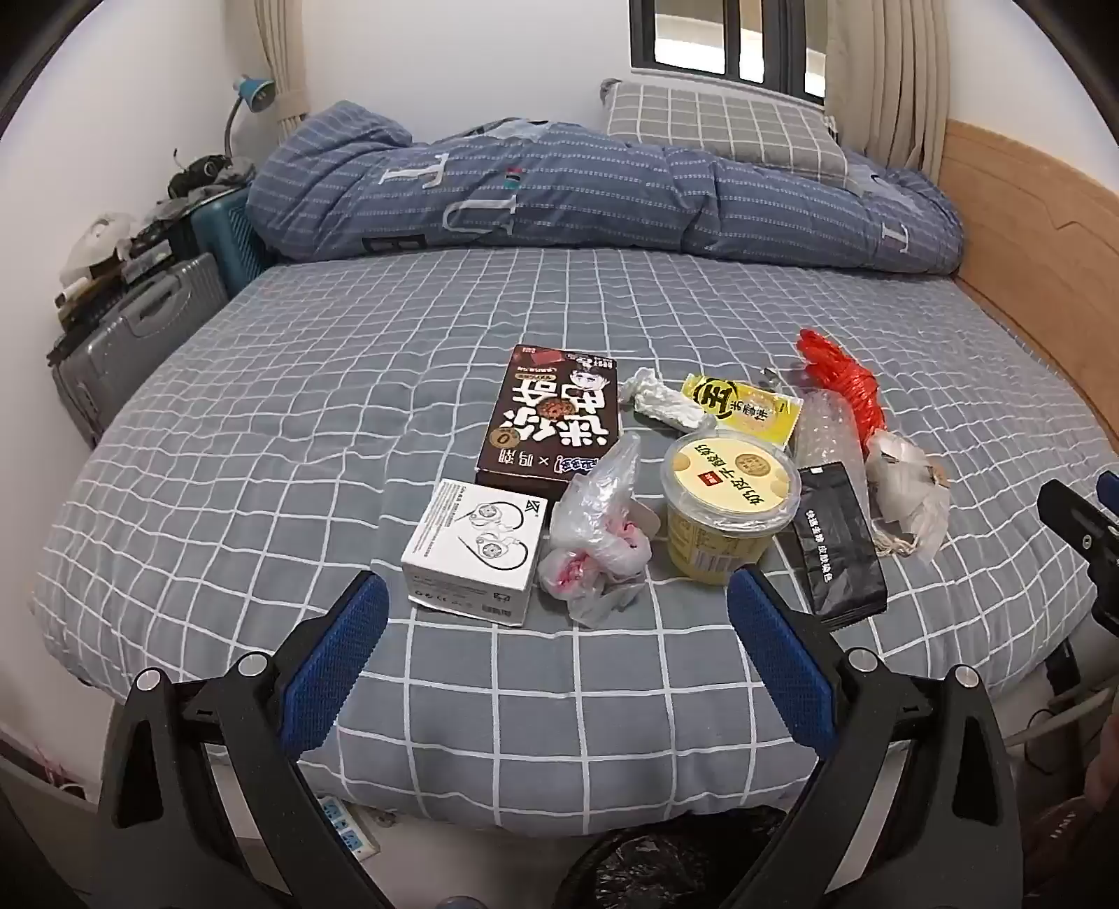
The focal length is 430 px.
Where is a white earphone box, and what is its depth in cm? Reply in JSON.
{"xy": [468, 560], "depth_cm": 22.1}
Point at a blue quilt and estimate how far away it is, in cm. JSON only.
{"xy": [347, 187], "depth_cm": 74.2}
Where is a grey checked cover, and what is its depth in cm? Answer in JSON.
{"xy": [752, 127], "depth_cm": 73.2}
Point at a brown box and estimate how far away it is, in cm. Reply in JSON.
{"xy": [553, 421], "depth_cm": 30.1}
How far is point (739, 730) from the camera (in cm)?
18.6
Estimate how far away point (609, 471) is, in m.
0.24
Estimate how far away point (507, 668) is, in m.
0.21
